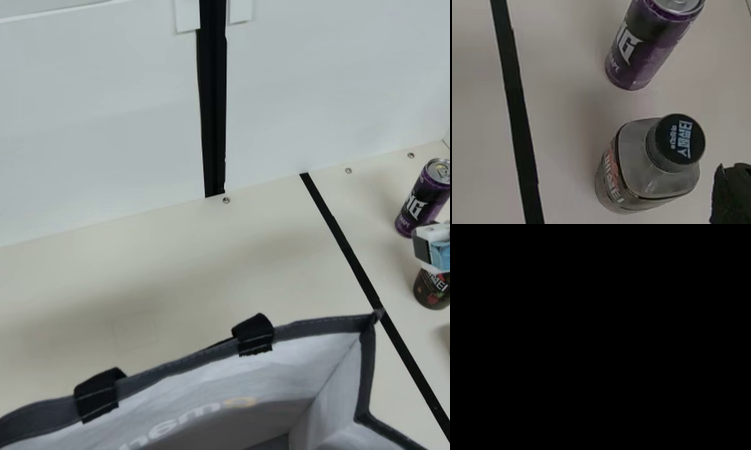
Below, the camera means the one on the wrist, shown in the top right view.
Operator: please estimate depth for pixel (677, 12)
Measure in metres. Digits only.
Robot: 0.364
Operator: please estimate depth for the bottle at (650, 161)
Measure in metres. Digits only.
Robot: 0.320
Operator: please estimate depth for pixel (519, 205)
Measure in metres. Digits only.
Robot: 0.427
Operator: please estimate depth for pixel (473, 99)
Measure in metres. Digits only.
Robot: 0.457
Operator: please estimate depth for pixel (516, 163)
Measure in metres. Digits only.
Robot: 0.441
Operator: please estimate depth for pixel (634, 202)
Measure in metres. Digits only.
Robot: 0.361
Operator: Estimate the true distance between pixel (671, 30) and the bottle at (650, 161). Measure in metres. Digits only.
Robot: 0.124
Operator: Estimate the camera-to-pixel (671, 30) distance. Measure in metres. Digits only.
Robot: 0.381
